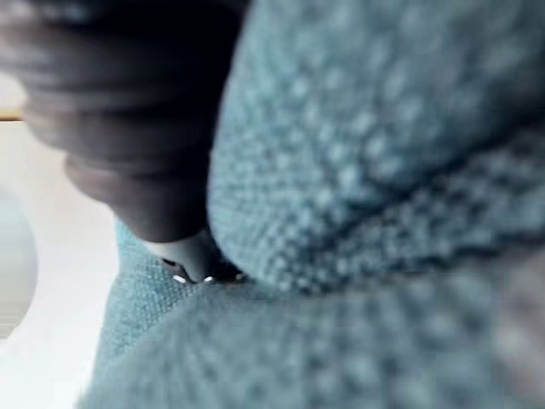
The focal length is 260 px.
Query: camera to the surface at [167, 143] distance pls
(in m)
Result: approx. 0.060 m
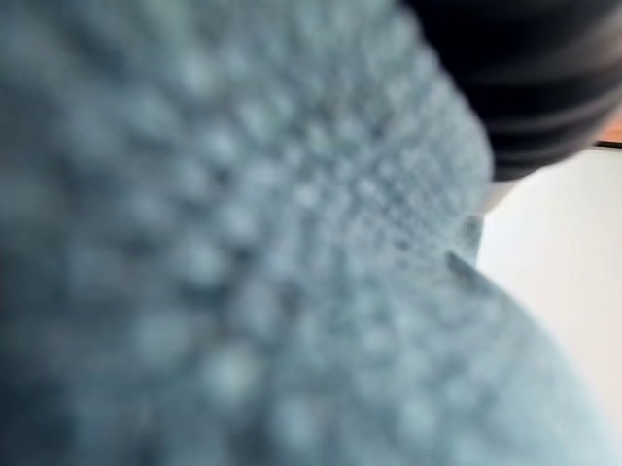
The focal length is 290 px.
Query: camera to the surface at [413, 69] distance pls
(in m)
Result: approx. 0.064 m
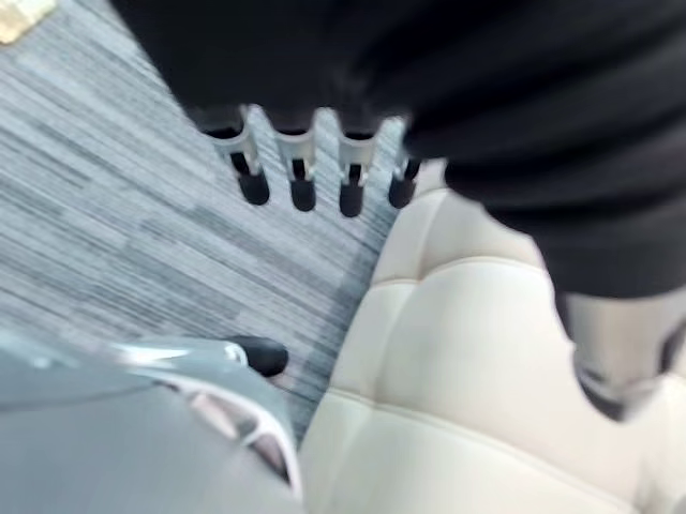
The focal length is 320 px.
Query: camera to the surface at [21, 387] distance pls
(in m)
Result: approx. 0.094 m
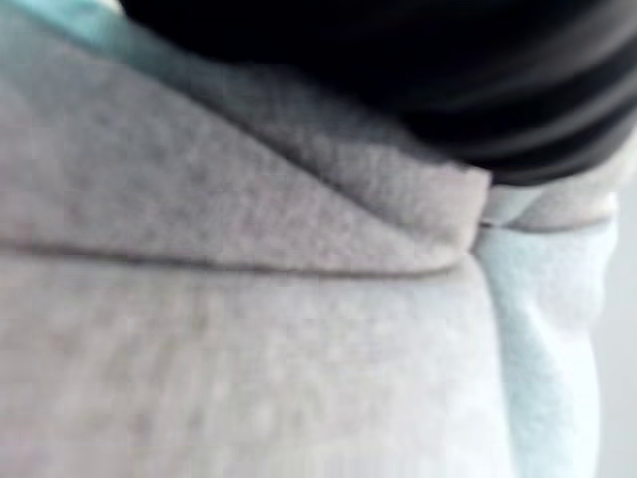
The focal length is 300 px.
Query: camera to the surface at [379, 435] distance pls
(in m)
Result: approx. 0.053 m
